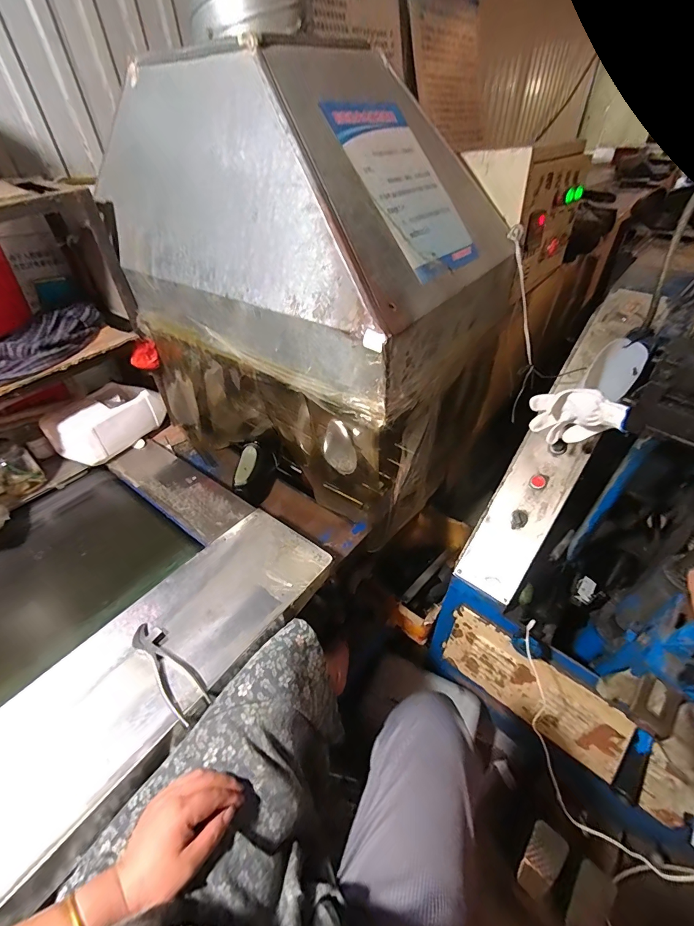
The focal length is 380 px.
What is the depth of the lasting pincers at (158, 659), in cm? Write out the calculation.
Endpoints: (138, 627), (198, 718)
Real size: about 17.1 cm
Size in the image = sqrt((198 - 138)^2 + (718 - 627)^2) = 109 px
Depth = focal length * real size / size in the image = 380 * 17.1 / 109 = 59.6 cm
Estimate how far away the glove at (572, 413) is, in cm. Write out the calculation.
Endpoints: (529, 424), (628, 409)
Real size: about 18.3 cm
Size in the image = sqrt((628 - 529)^2 + (424 - 409)^2) = 100 px
Depth = focal length * real size / size in the image = 380 * 18.3 / 100 = 69.5 cm
